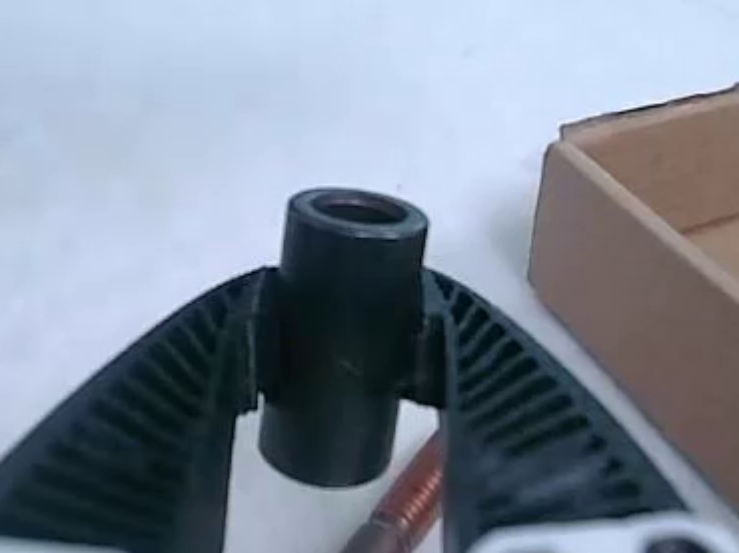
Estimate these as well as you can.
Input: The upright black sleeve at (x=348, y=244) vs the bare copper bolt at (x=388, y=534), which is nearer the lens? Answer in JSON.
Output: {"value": "upright black sleeve"}
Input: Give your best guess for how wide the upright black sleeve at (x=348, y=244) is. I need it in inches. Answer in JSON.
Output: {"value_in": 0.8}
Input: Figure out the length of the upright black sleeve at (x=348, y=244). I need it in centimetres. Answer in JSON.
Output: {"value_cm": 4.1}
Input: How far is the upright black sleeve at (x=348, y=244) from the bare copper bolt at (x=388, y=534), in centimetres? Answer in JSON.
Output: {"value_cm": 6.0}
